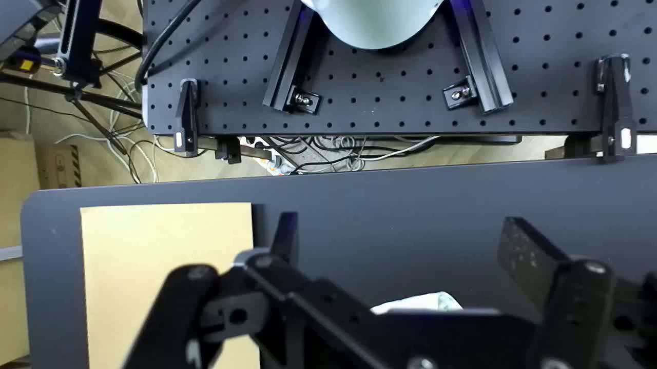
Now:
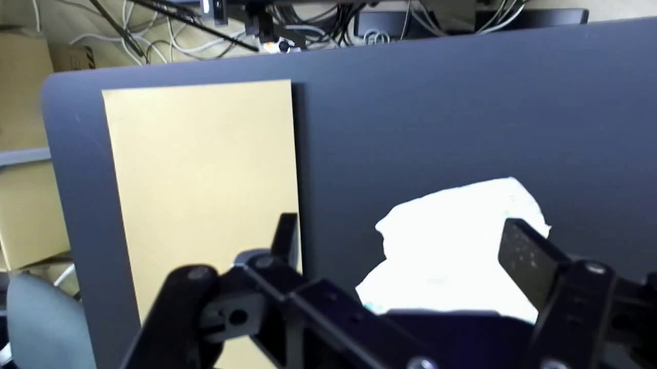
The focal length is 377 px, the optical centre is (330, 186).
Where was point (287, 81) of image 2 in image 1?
[248, 203]
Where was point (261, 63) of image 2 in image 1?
[225, 186]
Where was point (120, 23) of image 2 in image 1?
[107, 127]
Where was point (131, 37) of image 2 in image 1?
[116, 138]
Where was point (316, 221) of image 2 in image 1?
hidden
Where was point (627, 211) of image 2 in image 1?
hidden
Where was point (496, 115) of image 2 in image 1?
[422, 233]
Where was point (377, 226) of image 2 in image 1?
hidden
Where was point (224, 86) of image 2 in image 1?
[192, 205]
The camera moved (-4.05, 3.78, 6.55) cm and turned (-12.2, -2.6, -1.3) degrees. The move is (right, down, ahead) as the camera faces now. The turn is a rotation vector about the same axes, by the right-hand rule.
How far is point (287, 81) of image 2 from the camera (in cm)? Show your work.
Same point in image 1: (248, 203)
Lens distortion: small
Without the rotation = (248, 203) rotated by (12.2, 2.6, 1.3) degrees = (265, 121)
Disparity in y = 121 − 81 = 40 px
Pixels from centre = 121 − 186 = -65 px
Depth = (focal length × move down − pixels from centre × move ahead) ÷ disparity = (377 × 3.78 − (-65) × 6.55) ÷ 40 = (1425.06 − (-425.75)) ÷ 40 = 1850.81 ÷ 40 = 46.3 cm
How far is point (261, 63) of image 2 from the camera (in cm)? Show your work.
Same point in image 1: (225, 186)
Lens distortion: small
Without the rotation = (225, 186) rotated by (12.2, 2.6, 1.3) degrees = (242, 103)
Disparity in y = 103 − 63 = 40 px
Pixels from centre = 103 − 186 = -83 px
Depth = (focal length × move down − pixels from centre × move ahead) ÷ disparity = (377 × 3.78 − (-83) × 6.55) ÷ 40 = (1425.06 − (-543.65)) ÷ 40 = 1968.71 ÷ 40 = 49.2 cm
